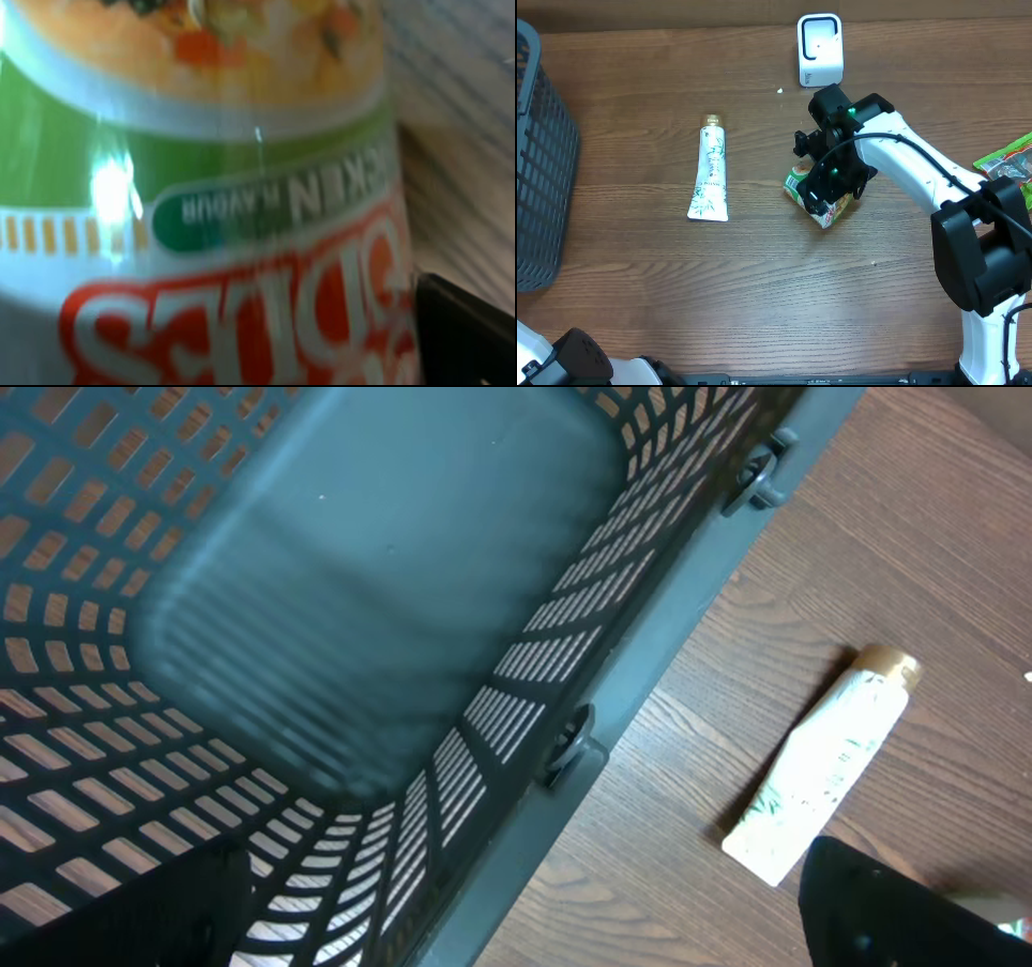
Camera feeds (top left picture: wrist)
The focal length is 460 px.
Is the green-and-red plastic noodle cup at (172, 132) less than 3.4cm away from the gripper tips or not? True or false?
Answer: false
